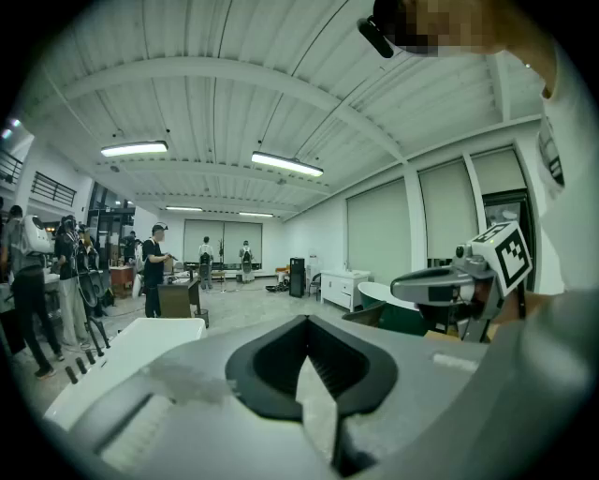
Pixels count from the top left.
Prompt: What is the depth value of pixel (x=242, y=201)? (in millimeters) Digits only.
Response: 4147

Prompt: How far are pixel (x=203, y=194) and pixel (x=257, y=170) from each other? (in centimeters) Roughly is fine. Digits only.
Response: 224

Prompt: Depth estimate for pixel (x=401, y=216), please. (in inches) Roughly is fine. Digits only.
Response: 84

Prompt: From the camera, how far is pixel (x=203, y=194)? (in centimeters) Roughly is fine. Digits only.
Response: 352

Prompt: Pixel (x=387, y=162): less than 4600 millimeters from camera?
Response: Yes.

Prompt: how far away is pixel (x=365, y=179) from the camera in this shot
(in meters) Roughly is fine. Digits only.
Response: 2.69

